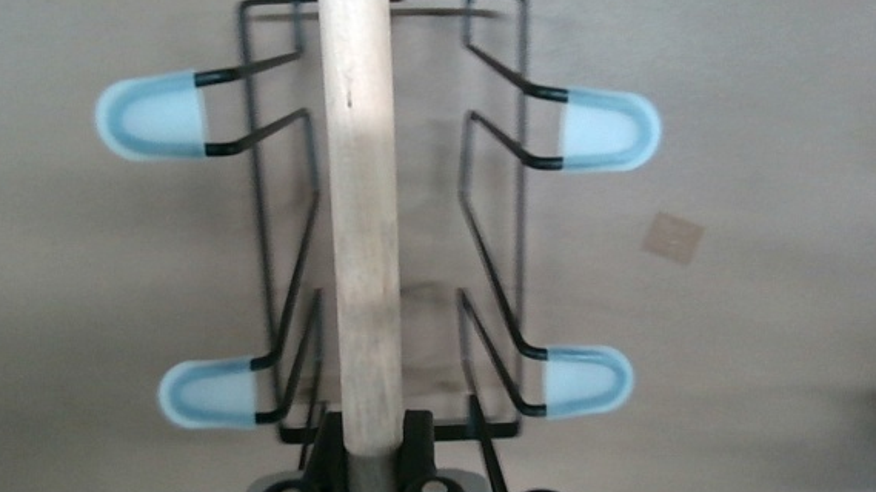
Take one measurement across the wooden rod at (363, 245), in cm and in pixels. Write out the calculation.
True span ≈ 1.4 cm
Edge pixels: (335, 247), (398, 243)
Apparent span = √((398 − 335)² + (247 − 243)²) = 63 px
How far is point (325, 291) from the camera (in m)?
0.32
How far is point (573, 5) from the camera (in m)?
0.30
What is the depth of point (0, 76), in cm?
30.0
